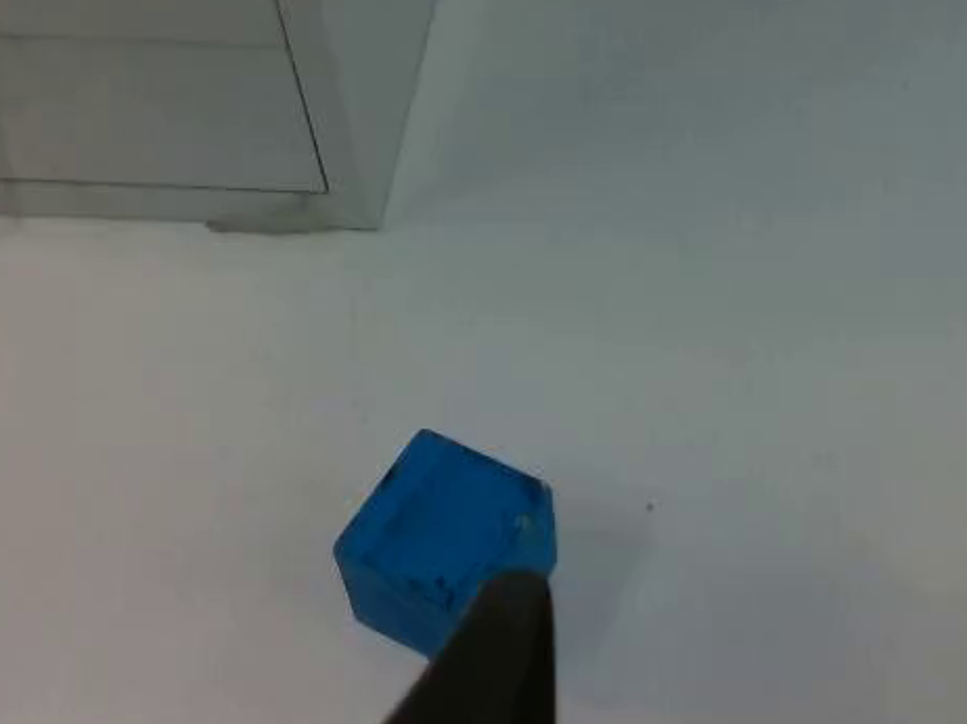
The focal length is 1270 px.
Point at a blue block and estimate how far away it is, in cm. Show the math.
Location: (451, 517)
Edges: (385, 634), (509, 467)
Apparent size = √((509 − 385)² + (634 − 467)²) = 208 px
Real size ≈ 6.7 cm
Distance = focal length × real size / apparent size = 1270 × 6.7 / 208 = 40.9 cm
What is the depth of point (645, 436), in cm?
46.1
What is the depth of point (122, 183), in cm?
51.6
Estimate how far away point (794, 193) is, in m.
0.538
